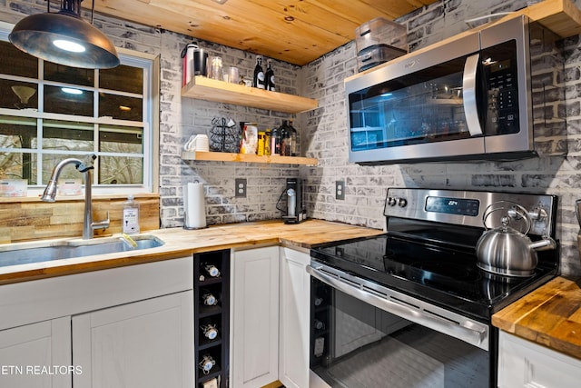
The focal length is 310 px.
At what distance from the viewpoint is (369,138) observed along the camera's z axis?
166 cm

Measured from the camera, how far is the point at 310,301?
1.57 metres

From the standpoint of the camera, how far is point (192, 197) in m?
2.02

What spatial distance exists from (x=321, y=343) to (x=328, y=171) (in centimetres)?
127

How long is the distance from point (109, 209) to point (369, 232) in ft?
5.14

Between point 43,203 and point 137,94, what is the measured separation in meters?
0.87

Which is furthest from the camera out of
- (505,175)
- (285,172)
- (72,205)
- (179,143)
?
(285,172)

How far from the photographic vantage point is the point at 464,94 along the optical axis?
3.77 feet

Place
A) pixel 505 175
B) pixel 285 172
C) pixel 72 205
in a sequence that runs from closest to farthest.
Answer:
pixel 505 175, pixel 72 205, pixel 285 172

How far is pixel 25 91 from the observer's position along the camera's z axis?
5.67ft

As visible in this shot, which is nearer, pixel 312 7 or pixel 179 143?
pixel 312 7

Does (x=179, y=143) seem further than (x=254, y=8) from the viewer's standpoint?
Yes

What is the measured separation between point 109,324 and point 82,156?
108 cm

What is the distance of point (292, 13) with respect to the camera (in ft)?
5.94

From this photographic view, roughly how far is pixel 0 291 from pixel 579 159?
7.21 ft

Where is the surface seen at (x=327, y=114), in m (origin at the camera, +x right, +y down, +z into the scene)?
(0.28, -0.60, 2.39)

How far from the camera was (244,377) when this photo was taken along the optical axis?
5.45ft

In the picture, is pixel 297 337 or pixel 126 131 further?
pixel 126 131

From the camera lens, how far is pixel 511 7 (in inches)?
56.1

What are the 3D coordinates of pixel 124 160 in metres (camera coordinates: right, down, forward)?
(-1.06, -0.22, 2.01)

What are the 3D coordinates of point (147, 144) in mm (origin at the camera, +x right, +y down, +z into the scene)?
(-940, -322, 2057)

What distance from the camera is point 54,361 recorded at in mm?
1200

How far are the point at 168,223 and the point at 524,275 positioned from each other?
6.18 ft
